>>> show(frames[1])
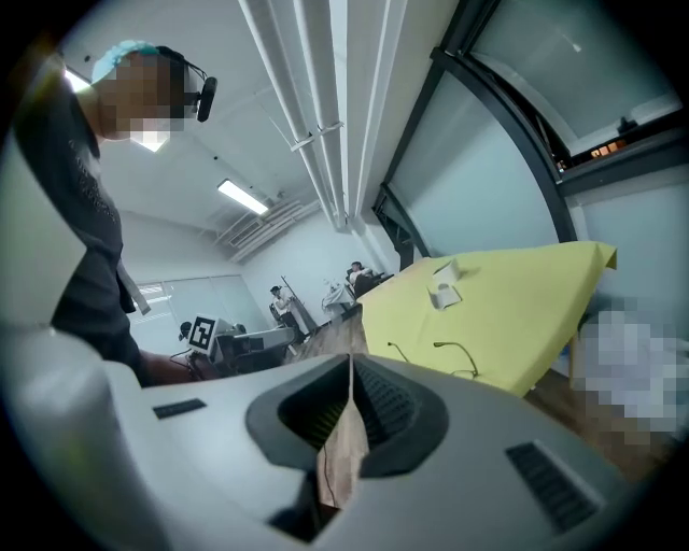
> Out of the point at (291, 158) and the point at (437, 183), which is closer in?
The point at (437, 183)
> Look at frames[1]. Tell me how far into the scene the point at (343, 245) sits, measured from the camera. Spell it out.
Twelve feet
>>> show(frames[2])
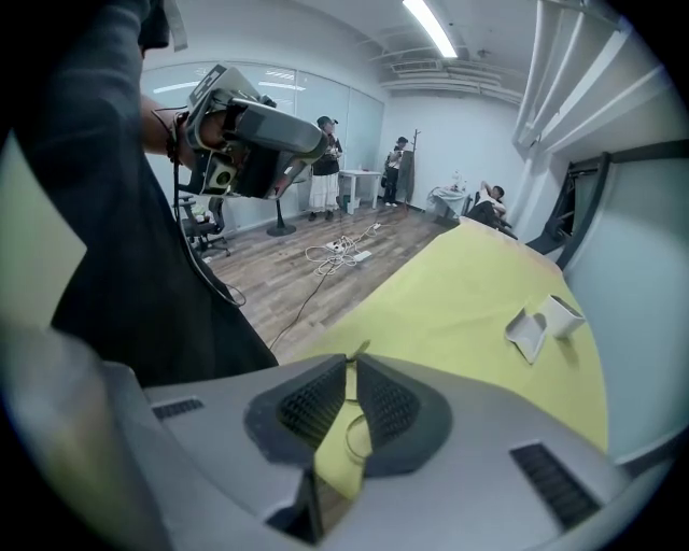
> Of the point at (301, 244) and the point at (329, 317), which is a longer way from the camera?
The point at (301, 244)
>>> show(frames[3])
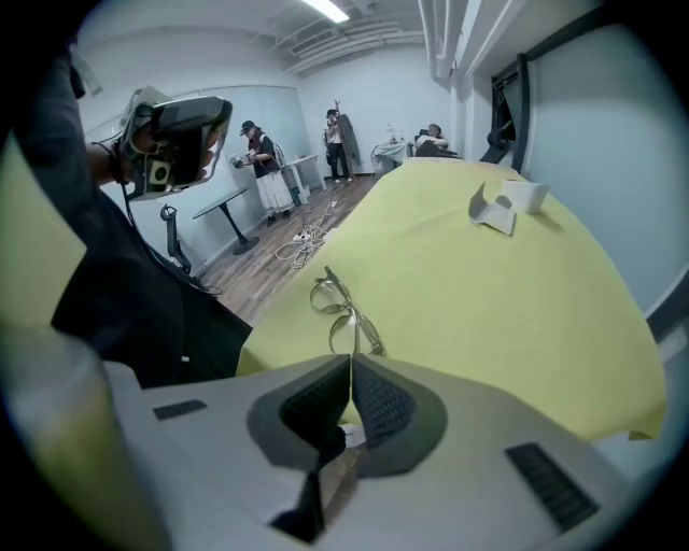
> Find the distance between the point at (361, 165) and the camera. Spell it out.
Ten feet
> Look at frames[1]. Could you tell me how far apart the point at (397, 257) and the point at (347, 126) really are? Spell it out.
Seven feet
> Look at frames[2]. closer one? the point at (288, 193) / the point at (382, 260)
The point at (382, 260)
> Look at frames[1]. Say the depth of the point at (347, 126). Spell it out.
Three feet
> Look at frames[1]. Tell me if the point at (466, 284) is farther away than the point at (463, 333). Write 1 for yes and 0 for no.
1
